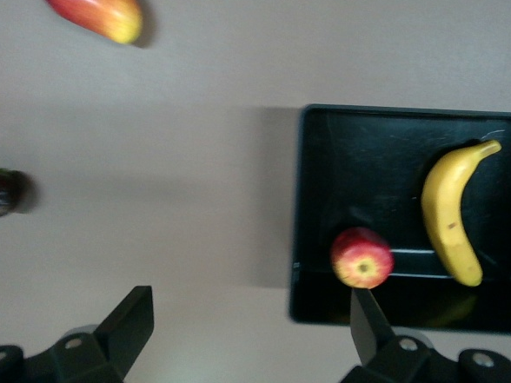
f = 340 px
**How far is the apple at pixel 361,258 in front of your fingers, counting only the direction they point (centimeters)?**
Approx. 22.4 centimeters.

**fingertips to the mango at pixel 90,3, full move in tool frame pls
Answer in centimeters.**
It's 17.9 centimeters left, 22.7 centimeters up and 20.2 centimeters forward.

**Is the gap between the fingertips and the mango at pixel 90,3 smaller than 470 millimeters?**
Yep

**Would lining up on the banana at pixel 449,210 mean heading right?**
Yep

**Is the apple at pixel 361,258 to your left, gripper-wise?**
Nope

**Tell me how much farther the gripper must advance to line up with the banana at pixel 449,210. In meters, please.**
Around 0.235 meters to go.

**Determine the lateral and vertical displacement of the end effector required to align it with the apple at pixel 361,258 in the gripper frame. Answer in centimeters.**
To center the apple at pixel 361,258 on the tool axis, the gripper moves 11.2 centimeters right and 5.1 centimeters down.

